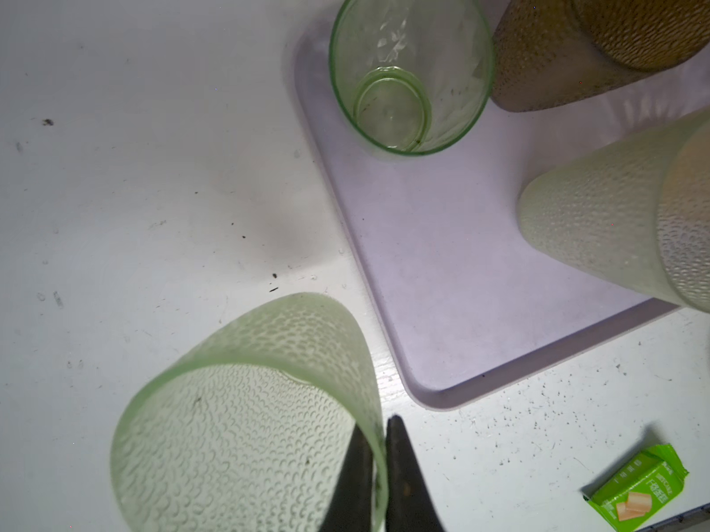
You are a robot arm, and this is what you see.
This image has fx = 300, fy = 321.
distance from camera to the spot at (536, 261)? 21.9 centimetres
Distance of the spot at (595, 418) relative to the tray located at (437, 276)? 18.9 centimetres
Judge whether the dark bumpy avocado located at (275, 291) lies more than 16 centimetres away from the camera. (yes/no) not in this picture
